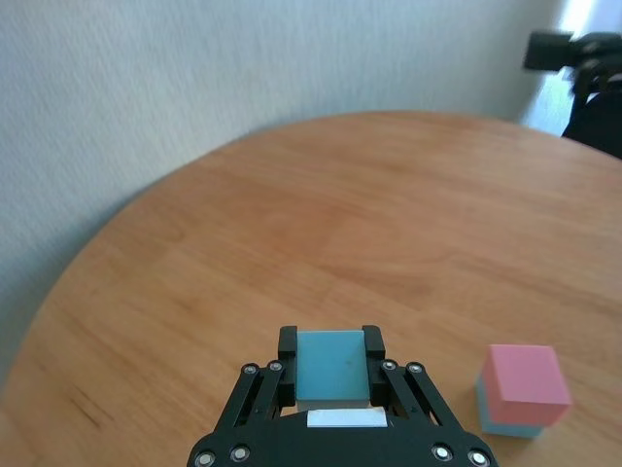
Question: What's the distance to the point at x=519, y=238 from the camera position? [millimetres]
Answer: About 329 mm.

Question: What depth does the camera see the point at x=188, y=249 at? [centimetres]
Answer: The point at x=188, y=249 sits about 38.1 cm away.

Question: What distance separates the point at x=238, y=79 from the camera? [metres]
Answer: It's 0.492 m away.

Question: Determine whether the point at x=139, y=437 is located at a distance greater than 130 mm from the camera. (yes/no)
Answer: Yes

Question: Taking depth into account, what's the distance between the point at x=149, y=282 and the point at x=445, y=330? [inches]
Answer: That's roughly 10.3 in.

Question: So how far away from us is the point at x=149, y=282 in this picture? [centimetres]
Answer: 35.5 cm or so.

